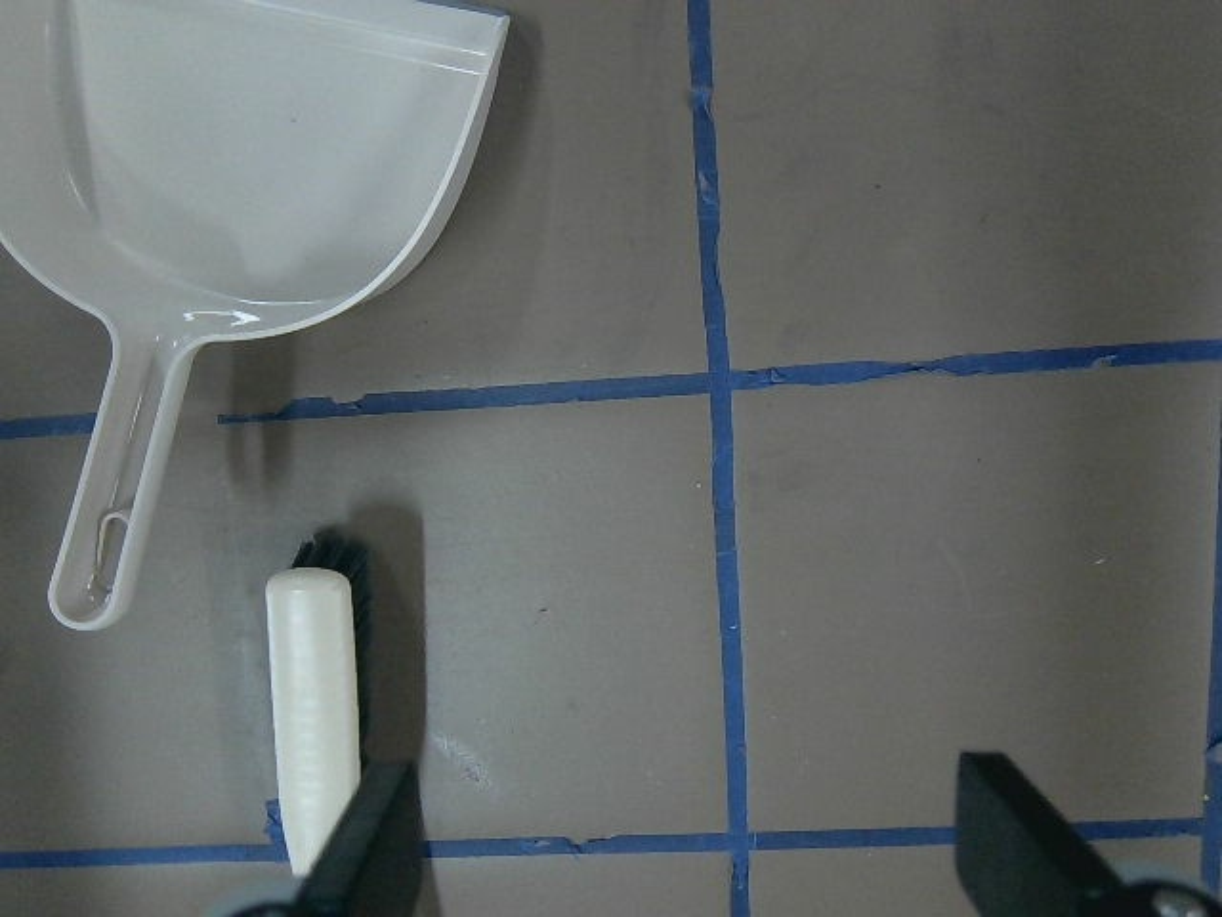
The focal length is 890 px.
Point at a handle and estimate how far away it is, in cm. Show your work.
Position in the image: (90, 591)
Opposite edges: (83, 628), (153, 341)
Size in the image = √((153 - 83)² + (628 - 341)²) = 295 px
True size ≈ 12.2 cm
Depth = focal length · true size / size in the image = 890 · 12.2 / 295 = 36.8 cm
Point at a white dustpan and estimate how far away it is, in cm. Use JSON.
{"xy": [226, 170], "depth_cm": 42.3}
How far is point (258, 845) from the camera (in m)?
0.480
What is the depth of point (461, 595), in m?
0.450
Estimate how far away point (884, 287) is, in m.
0.413
